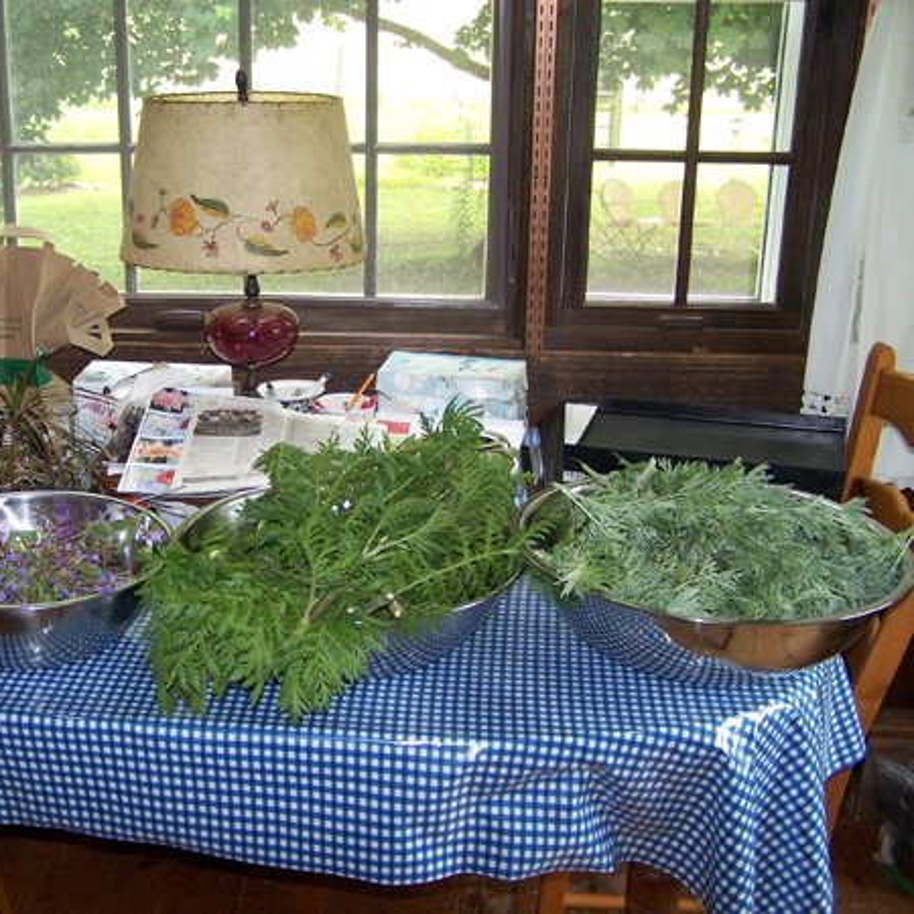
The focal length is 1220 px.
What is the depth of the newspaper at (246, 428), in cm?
166.2
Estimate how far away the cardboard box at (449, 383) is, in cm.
191.7
